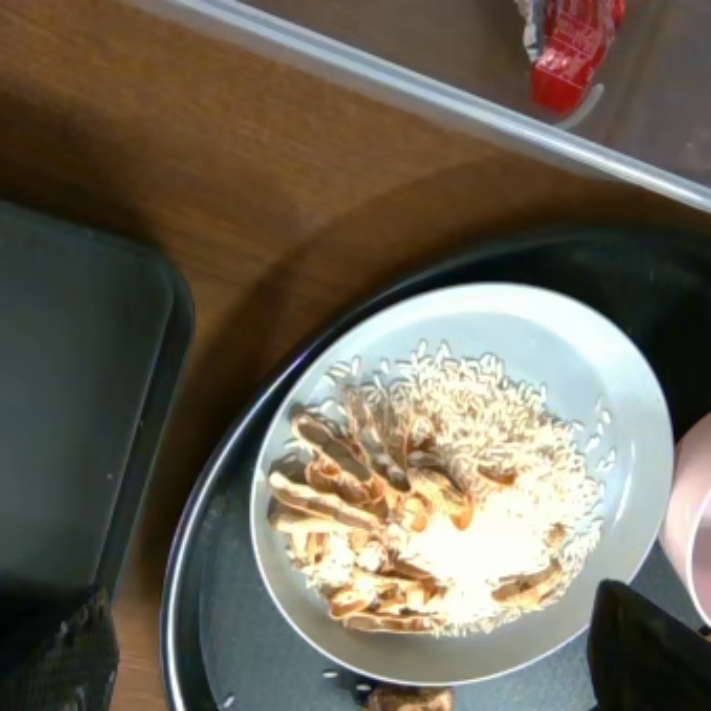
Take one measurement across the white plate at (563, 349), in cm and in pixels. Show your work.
True size ≈ 18.8 cm
Edges: (306, 639), (617, 328)
Size in pixels = √((617 − 306)² + (639 − 328)²) = 440 px
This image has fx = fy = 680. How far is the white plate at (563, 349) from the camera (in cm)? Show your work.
Distance = focal length × true size / size in pixels = 680 × 18.8 / 440 = 29.1 cm
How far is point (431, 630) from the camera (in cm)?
31.8
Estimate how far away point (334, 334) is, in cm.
26.0
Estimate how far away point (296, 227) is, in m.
0.266
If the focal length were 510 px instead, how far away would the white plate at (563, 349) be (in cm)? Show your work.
Distance = focal length × true size / size in pixels = 510 × 18.8 / 440 = 21.8 cm
